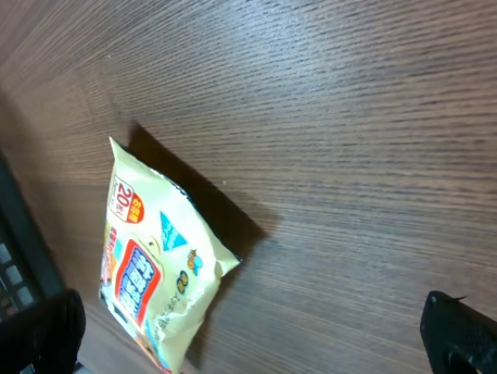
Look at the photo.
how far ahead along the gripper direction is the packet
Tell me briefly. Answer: Roughly 133mm.
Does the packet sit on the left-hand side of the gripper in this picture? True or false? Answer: True
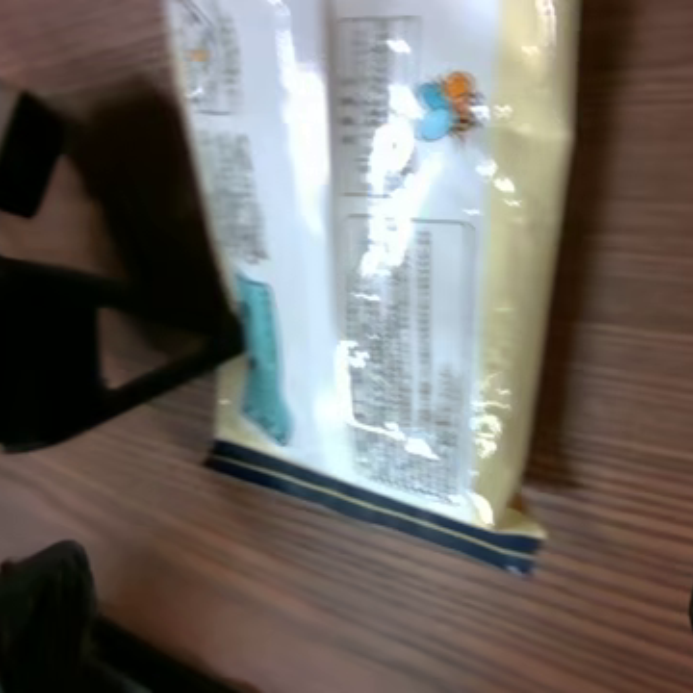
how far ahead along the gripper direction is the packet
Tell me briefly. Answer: Roughly 90mm.
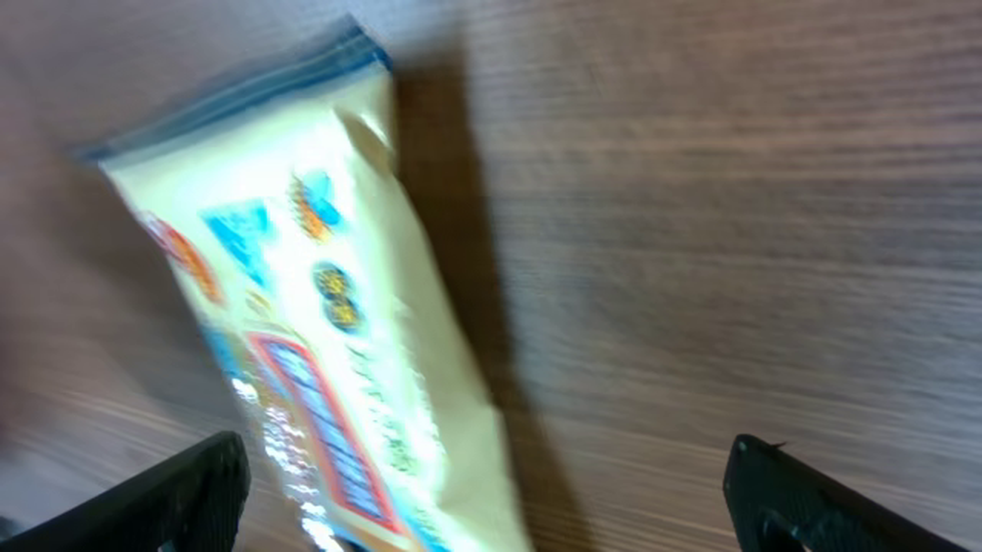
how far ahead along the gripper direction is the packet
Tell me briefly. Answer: Roughly 59mm.
